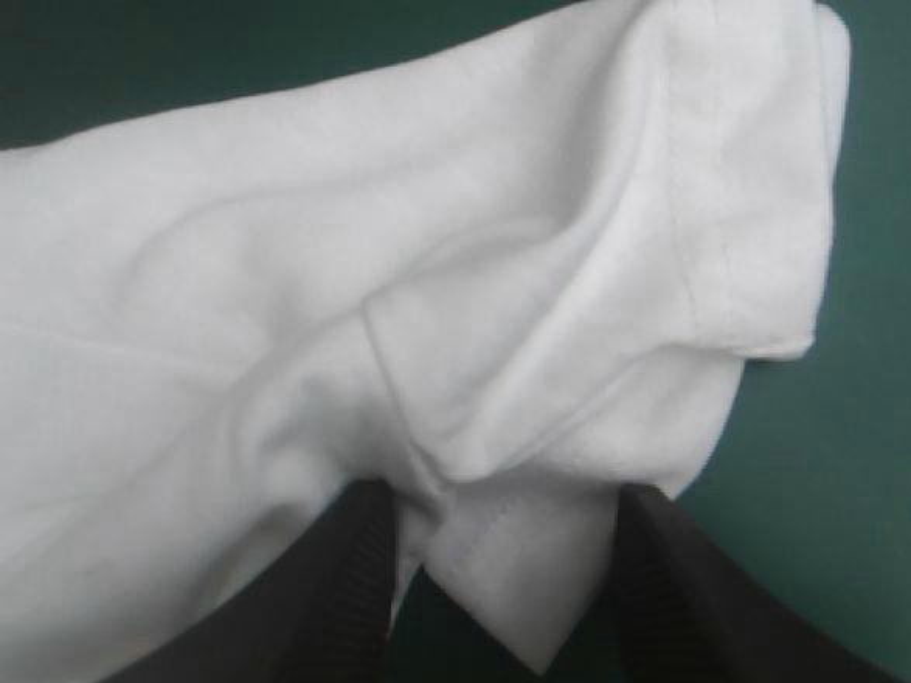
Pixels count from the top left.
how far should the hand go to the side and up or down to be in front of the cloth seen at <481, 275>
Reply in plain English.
Shift it 0.1 inches to the left and 1.6 inches up.
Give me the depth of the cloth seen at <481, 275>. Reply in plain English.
About 4.5 inches from the camera.
